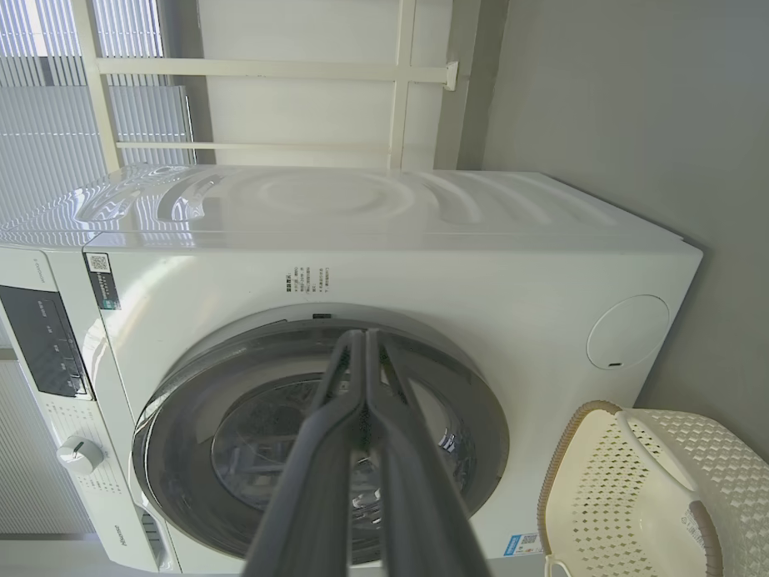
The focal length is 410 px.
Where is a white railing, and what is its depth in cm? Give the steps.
Pixel: (402, 73)
Opposite edges: (85, 74), (455, 69)
Size in pixels = sqrt((455 - 85)^2 + (74 - 69)^2) = 370 px
Physical size: about 85.1 cm
Distance from the camera = focal length * physical size / size in pixels = 410 * 85.1 / 370 = 94.3 cm
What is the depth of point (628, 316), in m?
0.453
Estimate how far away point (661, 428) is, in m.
0.365
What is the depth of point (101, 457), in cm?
50.1
